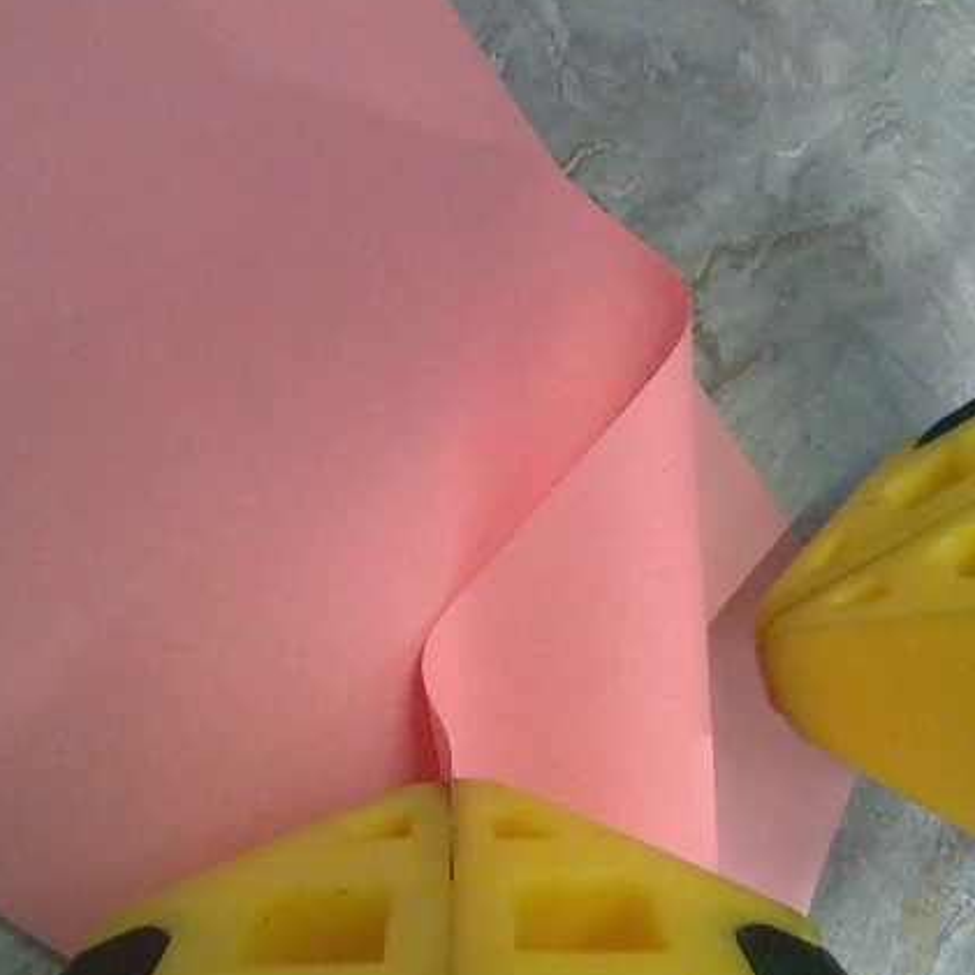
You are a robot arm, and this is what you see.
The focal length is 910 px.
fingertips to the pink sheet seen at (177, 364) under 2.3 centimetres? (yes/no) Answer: no
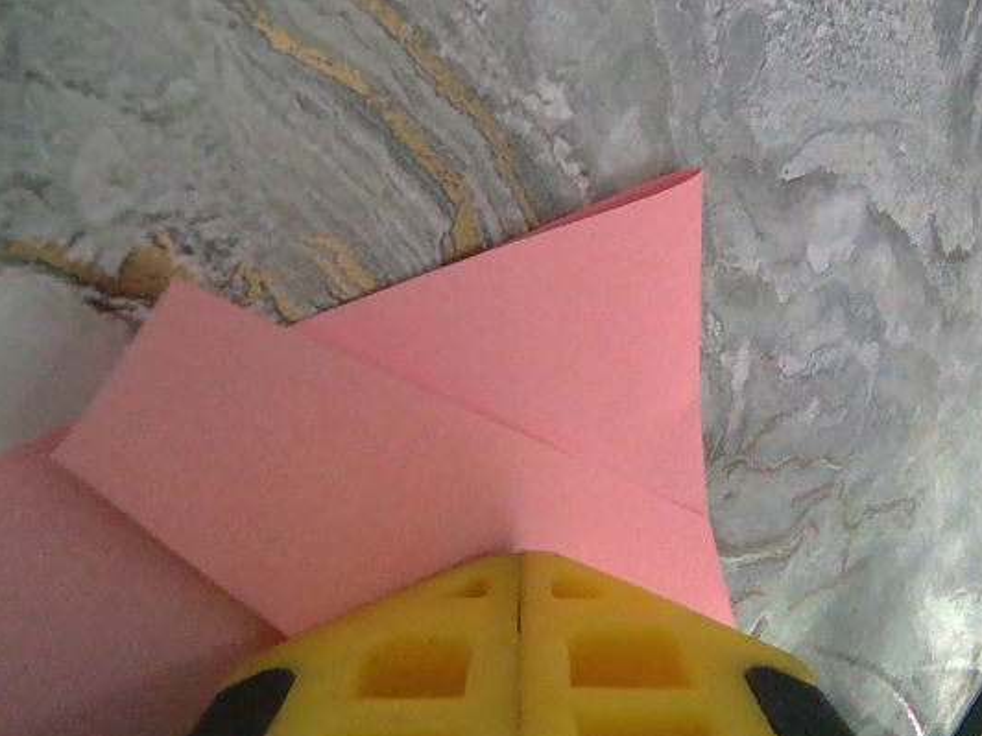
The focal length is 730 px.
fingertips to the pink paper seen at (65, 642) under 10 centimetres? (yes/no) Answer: yes
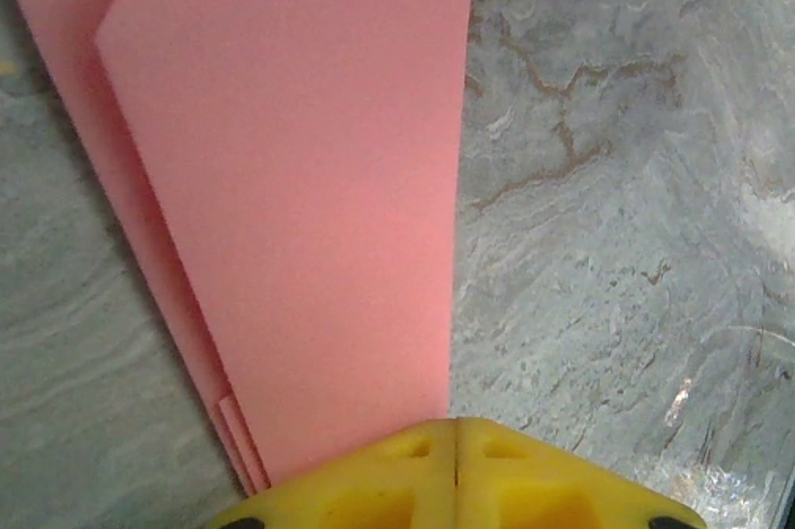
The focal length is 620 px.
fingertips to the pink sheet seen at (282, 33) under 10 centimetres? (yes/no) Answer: yes
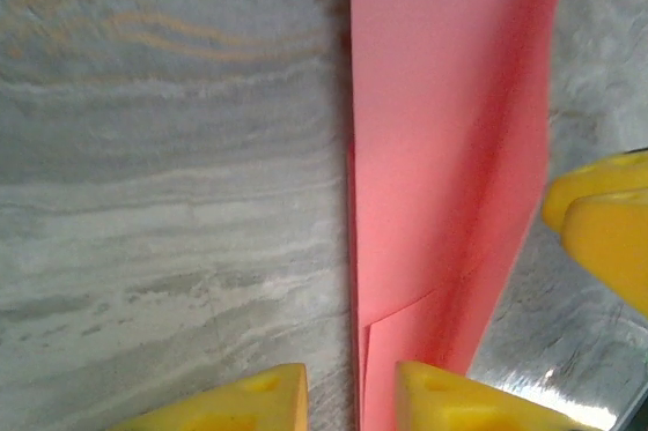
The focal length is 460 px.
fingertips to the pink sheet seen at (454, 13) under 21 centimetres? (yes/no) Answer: yes
